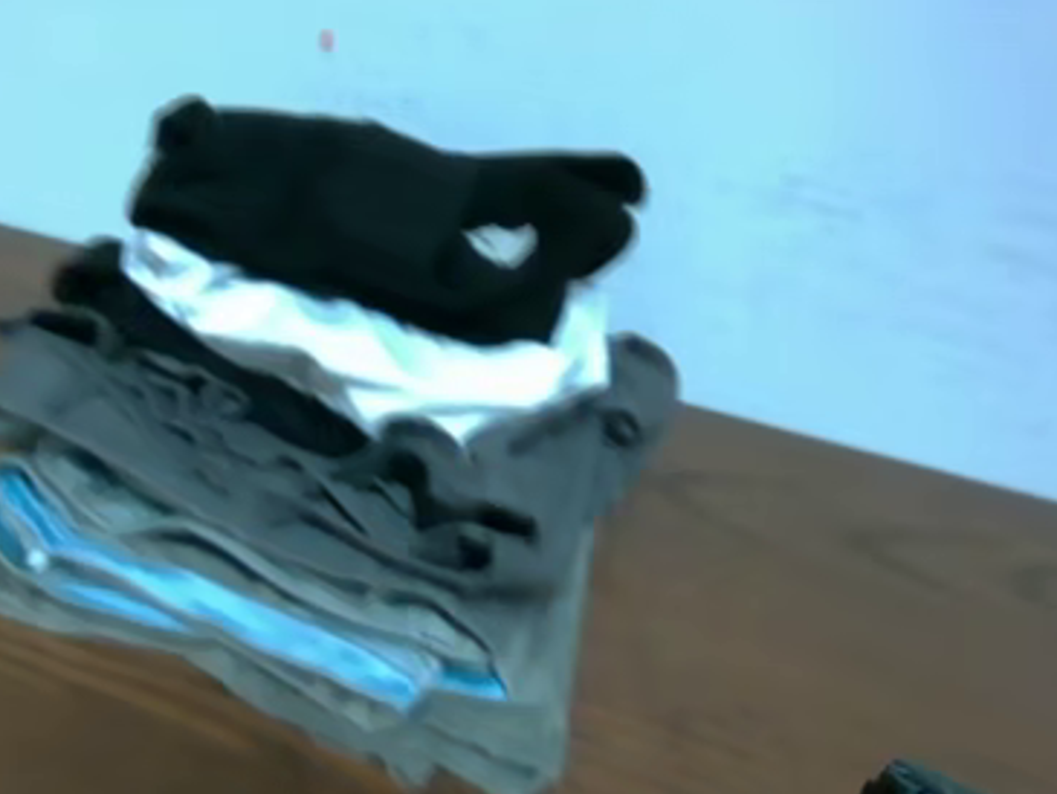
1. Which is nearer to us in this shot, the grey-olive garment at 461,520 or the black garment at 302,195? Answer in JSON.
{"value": "grey-olive garment"}
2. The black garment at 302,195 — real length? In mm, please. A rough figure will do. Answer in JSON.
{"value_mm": 215}
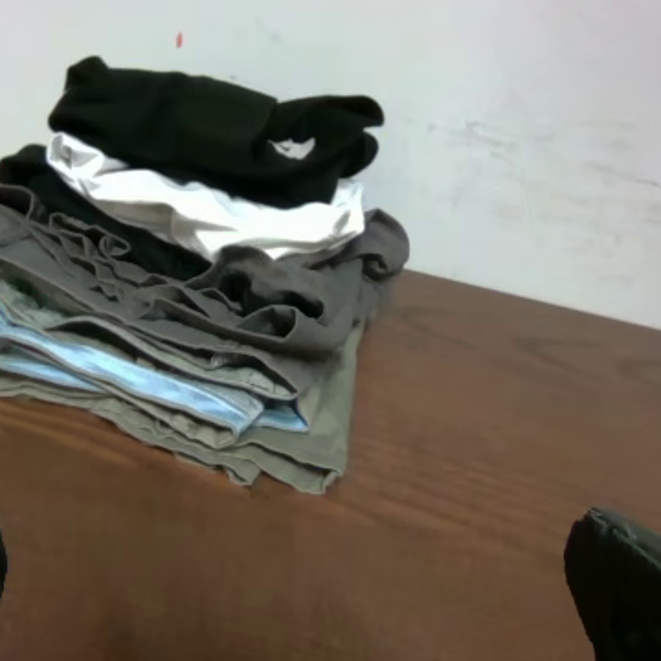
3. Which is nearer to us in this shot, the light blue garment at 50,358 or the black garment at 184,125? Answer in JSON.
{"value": "light blue garment"}
